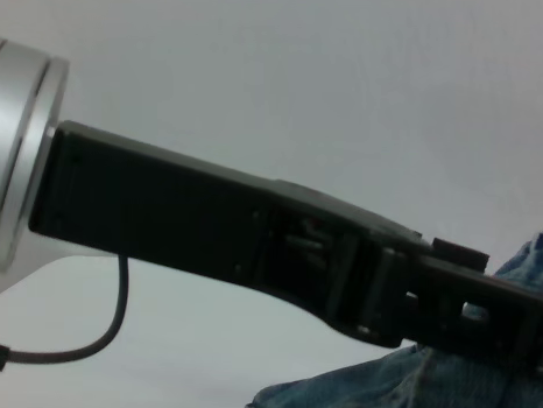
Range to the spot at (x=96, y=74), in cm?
Close to 57.2 cm.
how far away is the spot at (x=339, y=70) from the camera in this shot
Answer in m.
Somewhere near 0.438 m.
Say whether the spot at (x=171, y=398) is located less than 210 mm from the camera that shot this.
no
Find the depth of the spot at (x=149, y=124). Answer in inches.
The camera is 22.2 in from the spot at (x=149, y=124).
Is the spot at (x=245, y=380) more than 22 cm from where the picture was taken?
yes
